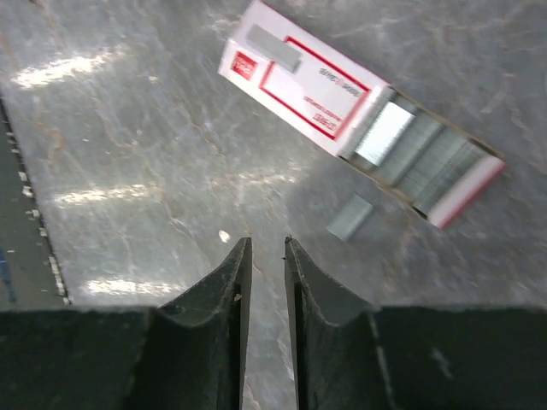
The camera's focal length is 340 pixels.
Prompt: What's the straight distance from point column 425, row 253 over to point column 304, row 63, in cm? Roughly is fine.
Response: 11 cm.

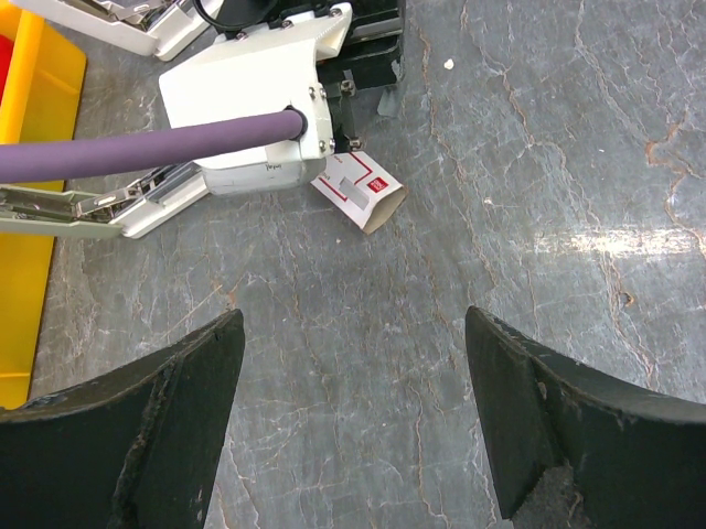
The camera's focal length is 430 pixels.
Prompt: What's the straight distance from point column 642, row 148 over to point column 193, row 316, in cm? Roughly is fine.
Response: 30 cm.

